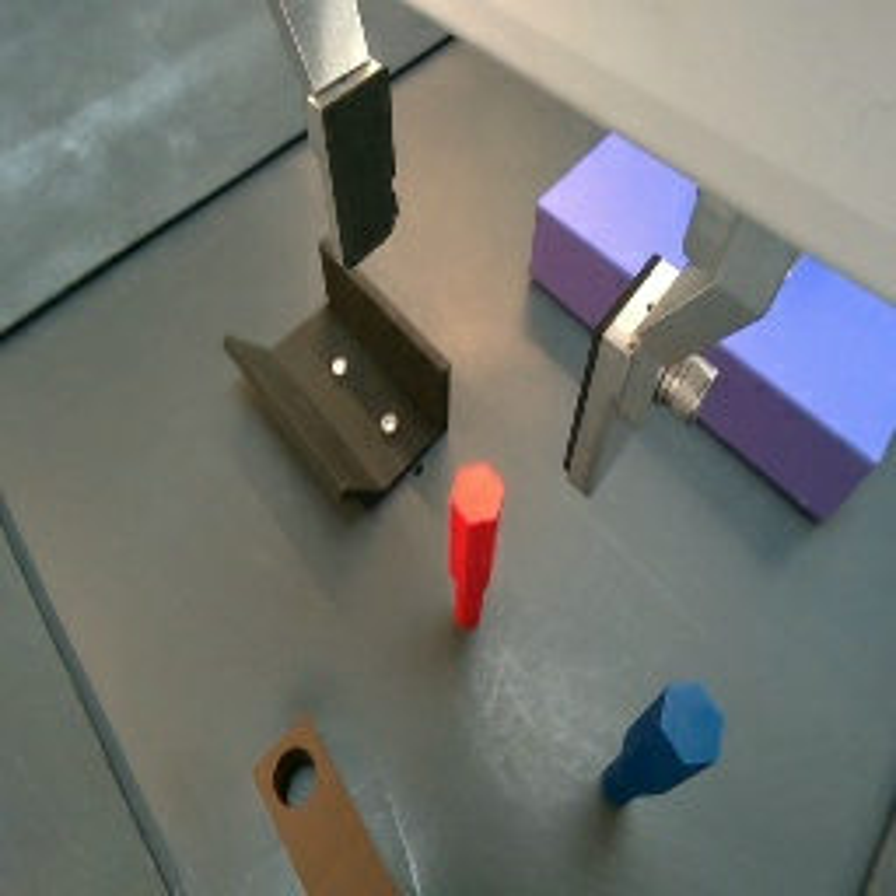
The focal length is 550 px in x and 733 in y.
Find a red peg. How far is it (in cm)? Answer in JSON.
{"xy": [474, 551], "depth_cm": 23.8}
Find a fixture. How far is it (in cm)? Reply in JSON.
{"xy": [355, 397], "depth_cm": 36.5}
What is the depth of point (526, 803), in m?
0.268
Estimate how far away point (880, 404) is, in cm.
30.2
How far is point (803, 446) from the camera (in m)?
0.311
